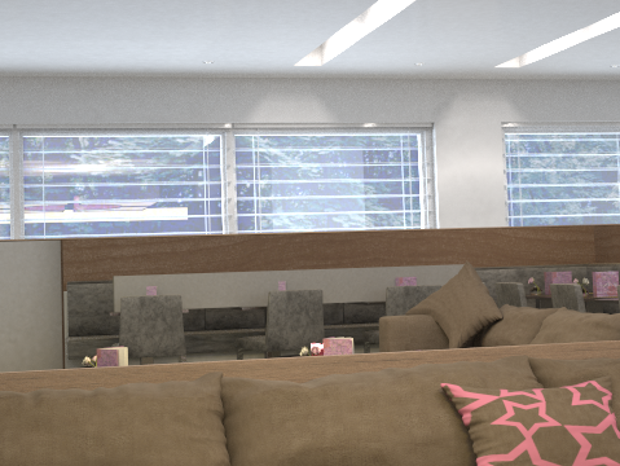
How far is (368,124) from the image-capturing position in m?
9.85

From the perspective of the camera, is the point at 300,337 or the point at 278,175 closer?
the point at 300,337

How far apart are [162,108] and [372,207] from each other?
202cm

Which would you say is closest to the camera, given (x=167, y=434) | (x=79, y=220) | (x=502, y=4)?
(x=167, y=434)

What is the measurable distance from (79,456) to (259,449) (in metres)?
0.40

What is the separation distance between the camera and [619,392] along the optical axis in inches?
112

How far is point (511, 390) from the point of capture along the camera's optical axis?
2.72 m

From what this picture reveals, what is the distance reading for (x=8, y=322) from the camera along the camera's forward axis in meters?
2.79

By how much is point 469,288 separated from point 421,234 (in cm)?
20

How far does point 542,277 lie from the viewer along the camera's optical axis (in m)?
3.14

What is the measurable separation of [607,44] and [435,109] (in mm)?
1798

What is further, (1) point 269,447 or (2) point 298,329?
(2) point 298,329

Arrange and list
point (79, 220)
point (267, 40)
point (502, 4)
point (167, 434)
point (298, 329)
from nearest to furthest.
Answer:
1. point (167, 434)
2. point (298, 329)
3. point (502, 4)
4. point (267, 40)
5. point (79, 220)

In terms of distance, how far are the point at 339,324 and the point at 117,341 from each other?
58cm

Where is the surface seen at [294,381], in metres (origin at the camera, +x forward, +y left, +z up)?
(2.95, 0.04, -0.38)

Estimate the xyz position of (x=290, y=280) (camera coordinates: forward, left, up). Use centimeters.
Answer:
(296, 5, -12)

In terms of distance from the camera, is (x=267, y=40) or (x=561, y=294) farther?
(x=267, y=40)

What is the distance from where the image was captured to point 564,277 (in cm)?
315

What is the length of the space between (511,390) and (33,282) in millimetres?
1185

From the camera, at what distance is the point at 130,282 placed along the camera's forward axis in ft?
9.39

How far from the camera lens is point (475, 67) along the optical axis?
373 inches

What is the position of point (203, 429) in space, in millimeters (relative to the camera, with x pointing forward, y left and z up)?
(2600, 240, -442)

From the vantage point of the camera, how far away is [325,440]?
2589mm
